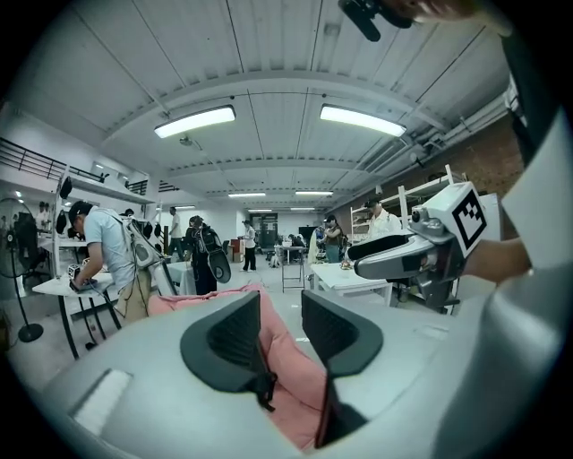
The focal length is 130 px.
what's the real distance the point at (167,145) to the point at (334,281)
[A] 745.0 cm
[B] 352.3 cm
[B]
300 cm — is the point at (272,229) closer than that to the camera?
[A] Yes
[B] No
[B]
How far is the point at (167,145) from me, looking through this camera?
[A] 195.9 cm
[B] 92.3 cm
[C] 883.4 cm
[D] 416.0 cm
[A]
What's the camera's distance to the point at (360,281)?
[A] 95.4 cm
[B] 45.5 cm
[A]
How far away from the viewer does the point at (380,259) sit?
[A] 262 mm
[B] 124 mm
[B]
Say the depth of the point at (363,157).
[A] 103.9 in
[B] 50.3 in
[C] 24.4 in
[A]
